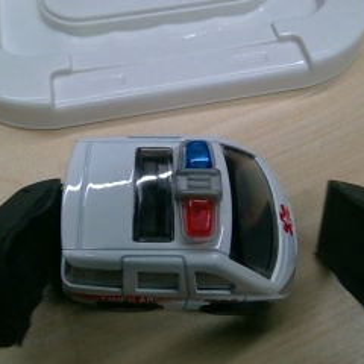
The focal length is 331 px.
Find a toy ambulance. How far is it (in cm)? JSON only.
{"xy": [176, 228], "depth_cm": 7.1}
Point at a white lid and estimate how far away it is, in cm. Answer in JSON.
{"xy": [161, 61], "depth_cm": 12.2}
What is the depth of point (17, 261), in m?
0.066
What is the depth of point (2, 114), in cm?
11.7
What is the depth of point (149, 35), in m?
0.132
